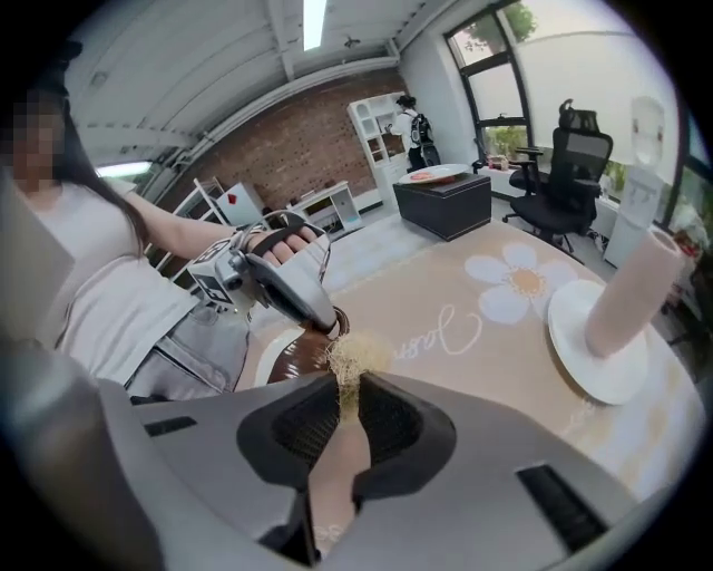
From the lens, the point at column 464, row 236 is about 286 mm away.
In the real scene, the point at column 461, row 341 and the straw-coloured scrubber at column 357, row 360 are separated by 133 mm, point to point.
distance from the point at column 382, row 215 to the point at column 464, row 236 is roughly 2735 mm
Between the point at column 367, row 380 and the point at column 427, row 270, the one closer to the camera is the point at column 367, row 380.
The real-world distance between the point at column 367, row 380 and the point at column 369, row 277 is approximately 229 mm.
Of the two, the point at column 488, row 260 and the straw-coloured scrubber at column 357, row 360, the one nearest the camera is the straw-coloured scrubber at column 357, row 360.
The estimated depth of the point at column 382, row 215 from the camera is 2744 mm.
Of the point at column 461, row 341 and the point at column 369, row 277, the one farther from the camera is the point at column 369, row 277.
